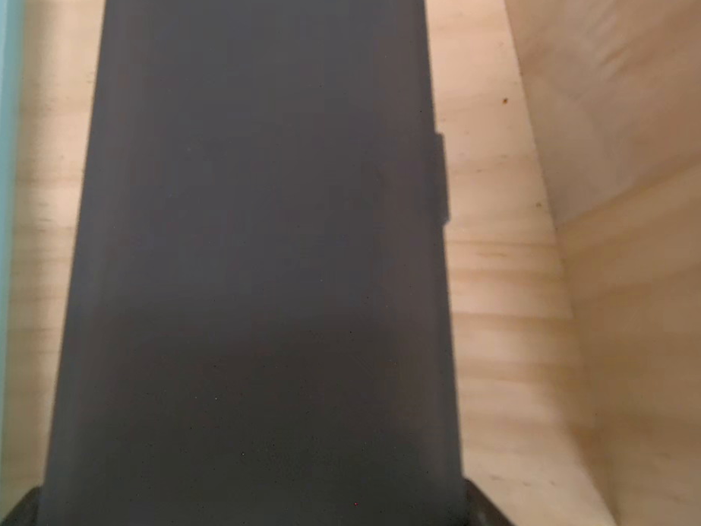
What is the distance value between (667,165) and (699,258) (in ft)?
0.054

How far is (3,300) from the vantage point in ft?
0.315

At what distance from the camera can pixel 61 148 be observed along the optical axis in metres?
0.110

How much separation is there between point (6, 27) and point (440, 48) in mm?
109

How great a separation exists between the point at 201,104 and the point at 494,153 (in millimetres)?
78

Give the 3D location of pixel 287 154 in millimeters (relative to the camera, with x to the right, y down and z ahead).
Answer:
(-12, -18, 90)

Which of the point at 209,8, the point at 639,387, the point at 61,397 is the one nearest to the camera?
the point at 61,397

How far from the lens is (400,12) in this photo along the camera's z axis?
0.102 metres

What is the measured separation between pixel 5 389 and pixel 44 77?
0.230ft

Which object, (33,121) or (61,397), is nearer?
(61,397)

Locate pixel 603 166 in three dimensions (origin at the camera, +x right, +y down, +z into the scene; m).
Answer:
(0.051, -0.020, 0.119)

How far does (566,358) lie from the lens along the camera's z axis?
12.9 cm

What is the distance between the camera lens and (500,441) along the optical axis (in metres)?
0.122

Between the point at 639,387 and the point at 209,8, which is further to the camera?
the point at 639,387

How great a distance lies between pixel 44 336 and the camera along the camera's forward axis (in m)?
0.102

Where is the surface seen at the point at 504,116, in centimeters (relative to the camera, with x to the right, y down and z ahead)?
(3.8, -3.6, 14.0)

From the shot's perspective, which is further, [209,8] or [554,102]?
[554,102]

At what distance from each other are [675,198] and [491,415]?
0.053m

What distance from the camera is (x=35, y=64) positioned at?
11.3cm

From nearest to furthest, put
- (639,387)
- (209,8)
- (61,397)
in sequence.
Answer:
(61,397) < (209,8) < (639,387)

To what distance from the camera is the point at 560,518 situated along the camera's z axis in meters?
0.122

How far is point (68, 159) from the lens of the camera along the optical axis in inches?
4.34
